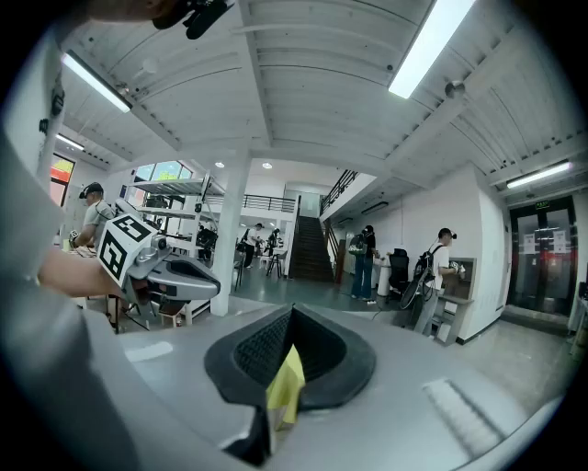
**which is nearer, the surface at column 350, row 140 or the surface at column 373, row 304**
the surface at column 350, row 140

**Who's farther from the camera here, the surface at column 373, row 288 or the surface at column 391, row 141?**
the surface at column 373, row 288

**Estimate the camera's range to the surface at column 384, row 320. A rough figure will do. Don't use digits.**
one hundred ninety-three centimetres

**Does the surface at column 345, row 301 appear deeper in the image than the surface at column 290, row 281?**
no

